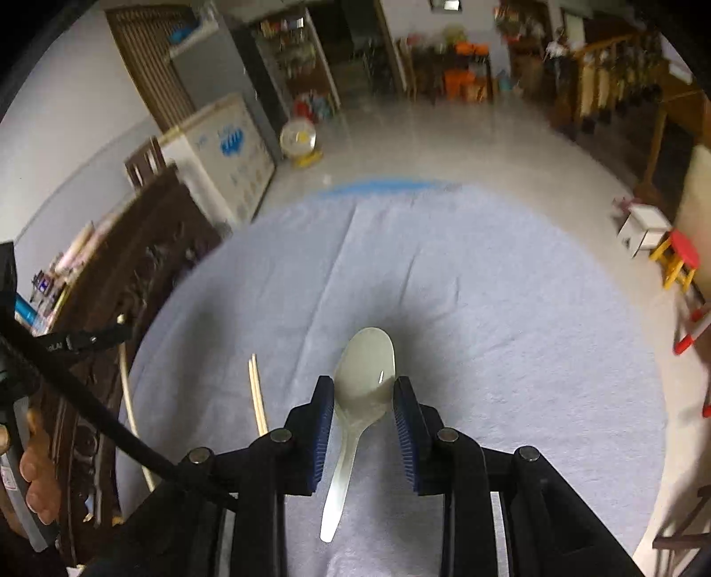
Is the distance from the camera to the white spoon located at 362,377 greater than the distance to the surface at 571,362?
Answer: No.
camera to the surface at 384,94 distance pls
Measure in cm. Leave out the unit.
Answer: 326.8
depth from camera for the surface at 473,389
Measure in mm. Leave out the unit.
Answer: 251
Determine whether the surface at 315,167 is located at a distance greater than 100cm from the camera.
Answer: Yes.
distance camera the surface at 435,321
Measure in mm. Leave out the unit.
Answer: 305
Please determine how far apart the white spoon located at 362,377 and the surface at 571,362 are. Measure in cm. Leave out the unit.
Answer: 25.6
